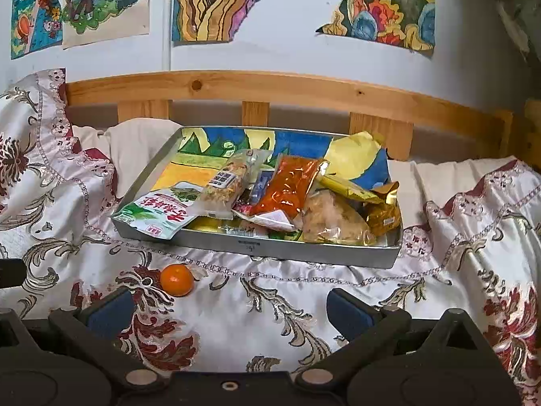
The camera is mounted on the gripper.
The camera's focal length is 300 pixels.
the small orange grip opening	3.5 cm
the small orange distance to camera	28.5 cm
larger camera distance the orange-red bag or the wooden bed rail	the wooden bed rail
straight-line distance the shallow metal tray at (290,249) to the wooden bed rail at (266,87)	29.6 cm
